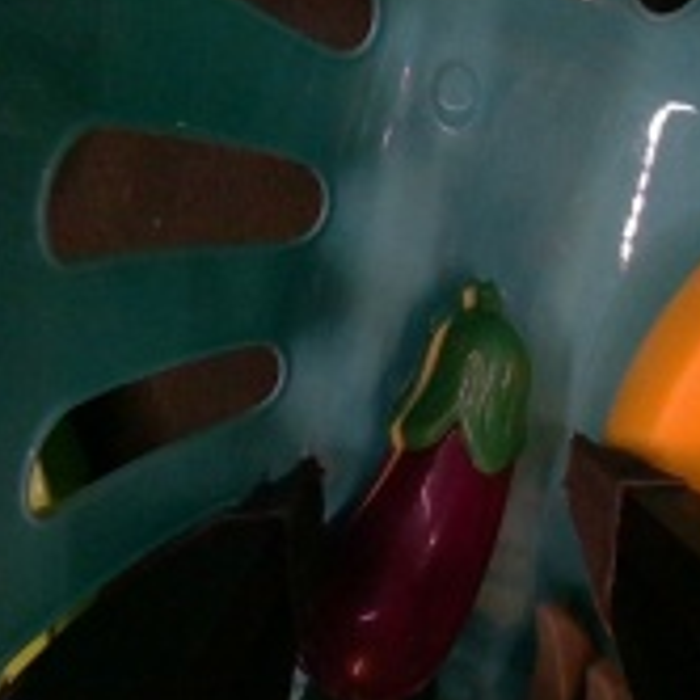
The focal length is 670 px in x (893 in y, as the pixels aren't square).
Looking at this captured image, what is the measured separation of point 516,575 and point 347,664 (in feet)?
0.178

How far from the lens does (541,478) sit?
166 mm

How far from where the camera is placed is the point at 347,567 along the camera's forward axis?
0.476ft

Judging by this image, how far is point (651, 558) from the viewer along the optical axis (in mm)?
104

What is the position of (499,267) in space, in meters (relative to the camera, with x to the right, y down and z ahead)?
(0.037, -0.015, 0.161)

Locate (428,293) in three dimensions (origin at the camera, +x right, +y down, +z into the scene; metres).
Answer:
(0.020, -0.010, 0.165)

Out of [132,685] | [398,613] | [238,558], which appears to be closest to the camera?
[132,685]

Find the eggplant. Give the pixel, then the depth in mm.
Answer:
[423,525], 141 mm

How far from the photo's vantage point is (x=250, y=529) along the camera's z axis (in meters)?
0.111

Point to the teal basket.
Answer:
(128, 35)

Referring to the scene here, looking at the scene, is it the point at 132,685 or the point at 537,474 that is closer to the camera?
the point at 132,685

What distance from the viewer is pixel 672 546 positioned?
3.75 inches

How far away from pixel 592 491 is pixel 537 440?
36 mm

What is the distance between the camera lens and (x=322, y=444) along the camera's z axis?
0.576 ft

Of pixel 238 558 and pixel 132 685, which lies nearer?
pixel 132 685

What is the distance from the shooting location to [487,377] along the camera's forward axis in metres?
0.139

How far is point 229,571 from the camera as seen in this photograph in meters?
0.097

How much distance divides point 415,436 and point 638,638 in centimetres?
5.4
